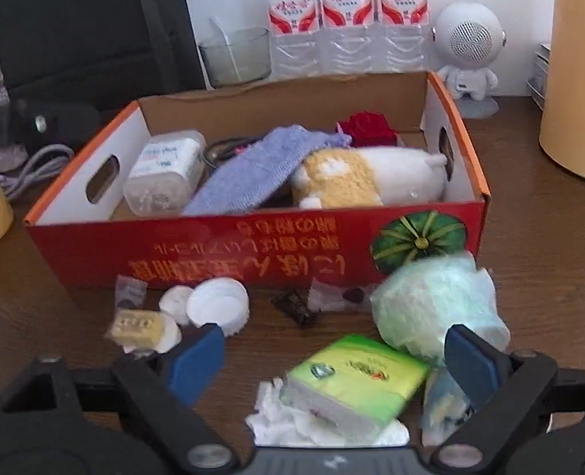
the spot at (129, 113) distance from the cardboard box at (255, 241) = 27.7 cm
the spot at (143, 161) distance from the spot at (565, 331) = 37.9 cm
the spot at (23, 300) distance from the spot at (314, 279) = 26.7 cm
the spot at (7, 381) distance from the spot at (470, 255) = 34.4 cm
